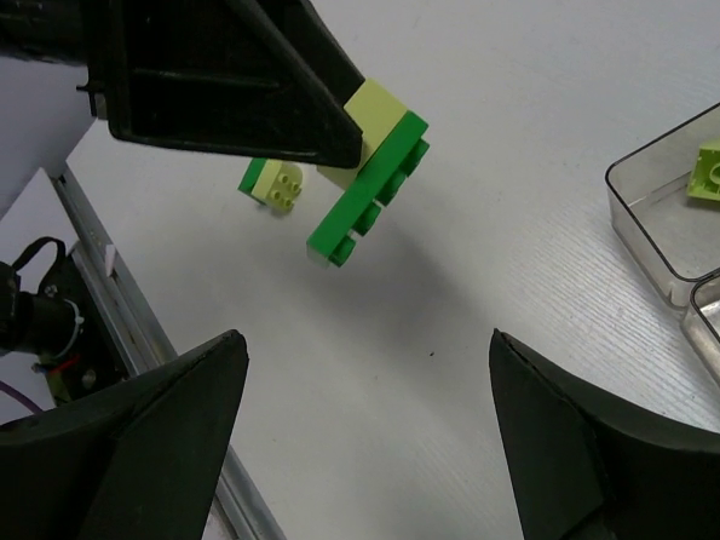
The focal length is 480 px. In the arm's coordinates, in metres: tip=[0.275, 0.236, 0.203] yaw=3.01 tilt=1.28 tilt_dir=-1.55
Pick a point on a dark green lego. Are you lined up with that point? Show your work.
Dark green lego: pixel (353, 216)
Going straight down, the gripper lands at: (504, 406)
Offset right in the picture ≈ -0.006 m
Offset up in the picture ≈ 0.047 m
Picture right, in the arm's axes = (cos(yaw), sin(yaw)) = (cos(3.01), sin(3.01)) = (-0.991, 0.131)
Picture up, in the arm's axes = (-sin(yaw), cos(yaw)) = (-0.131, -0.991)
Move = offset right * picture right + offset up * picture up = -0.006 * (-0.991, 0.131) + 0.047 * (-0.131, -0.991) = (0.000, -0.047) m
New position = tip + move = (0.275, 0.236) + (0.000, -0.047) = (0.275, 0.189) m
Distance to move = sqrt(0.000^2 + (-0.047)^2) = 0.047 m
Lined up (within 0.02 m)? 0.047 >= 0.02, so no
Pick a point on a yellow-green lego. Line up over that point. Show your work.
Yellow-green lego: pixel (272, 181)
Going straight down, the gripper lands at: (504, 406)
Offset right in the picture ≈ -0.181 m
Offset up in the picture ≈ 0.198 m
Picture right, in the arm's axes = (cos(yaw), sin(yaw)) = (cos(3.01), sin(3.01)) = (-0.991, 0.131)
Picture up, in the arm's axes = (-sin(yaw), cos(yaw)) = (-0.131, -0.991)
Move = offset right * picture right + offset up * picture up = -0.181 * (-0.991, 0.131) + 0.198 * (-0.131, -0.991) = (0.153, -0.220) m
New position = tip + move = (0.275, 0.236) + (0.153, -0.220) = (0.428, 0.016) m
Distance to move = sqrt(0.153^2 + (-0.220)^2) = 0.268 m
Lined up before the move (within 0.02 m)? 0.268 >= 0.02, so no
